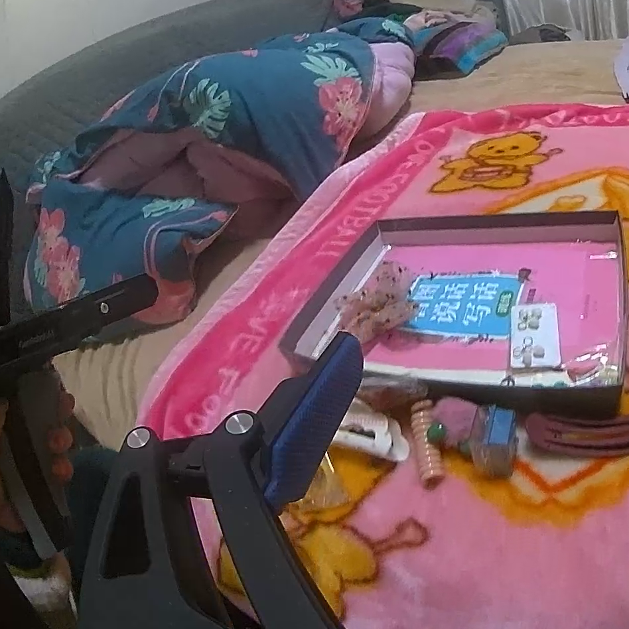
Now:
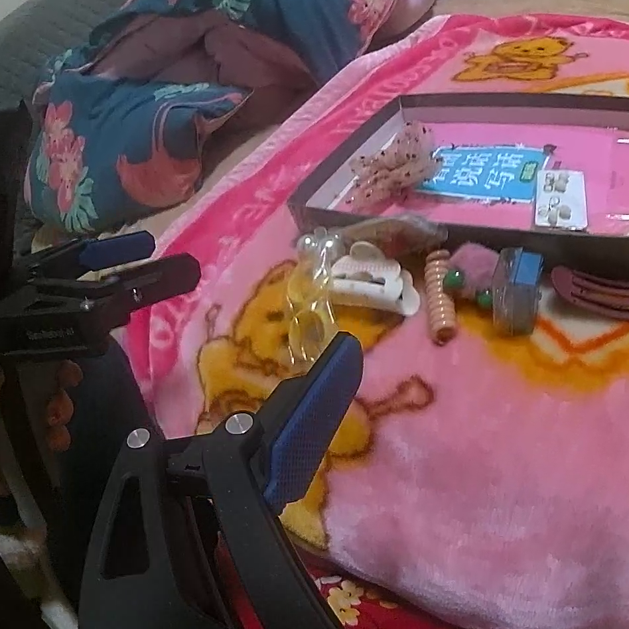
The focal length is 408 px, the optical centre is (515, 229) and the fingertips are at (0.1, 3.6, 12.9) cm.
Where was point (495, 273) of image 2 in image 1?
[473, 428]
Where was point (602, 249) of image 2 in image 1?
[573, 396]
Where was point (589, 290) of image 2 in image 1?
[562, 433]
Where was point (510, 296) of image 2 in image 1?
[487, 451]
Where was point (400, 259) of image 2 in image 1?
[387, 411]
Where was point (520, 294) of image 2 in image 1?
[495, 452]
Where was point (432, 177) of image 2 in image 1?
[413, 318]
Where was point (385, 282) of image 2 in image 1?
[375, 436]
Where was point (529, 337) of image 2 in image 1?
[508, 480]
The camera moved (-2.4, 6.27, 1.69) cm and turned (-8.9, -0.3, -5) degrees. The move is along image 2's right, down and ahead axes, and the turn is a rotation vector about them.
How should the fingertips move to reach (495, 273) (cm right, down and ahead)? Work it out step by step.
Same point in image 1: (473, 428)
Lens distortion: too large to triangulate
Depth by eye ≈ 23.6 cm
Right of the camera = (x - centre x) × depth / focal length = (495 - 515) × 23.6 / 408 = -1.2 cm
Down from the camera = (y - centre y) × depth / focal length = (273 - 229) × 23.6 / 408 = 2.5 cm
Offset = (right, down, depth) - fingertips = (-1.2, 2.5, 23.6) - (0.1, 3.6, 12.9) = (-1.3, -1.1, 10.7) cm
Between the fingers? no
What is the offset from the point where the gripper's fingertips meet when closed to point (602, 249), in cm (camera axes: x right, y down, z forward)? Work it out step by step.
Same point in image 1: (573, 396)
Lens distortion: too large to triangulate
Depth by eye ≈ 25.7 cm
Right of the camera = (x - centre x) × depth / focal length = (602 - 515) × 25.7 / 408 = 5.5 cm
Down from the camera = (y - centre y) × depth / focal length = (249 - 229) × 25.7 / 408 = 1.3 cm
Offset = (right, down, depth) - fingertips = (5.5, 1.3, 25.7) - (0.1, 3.6, 12.9) = (5.4, -2.3, 12.8) cm
Between the fingers? no
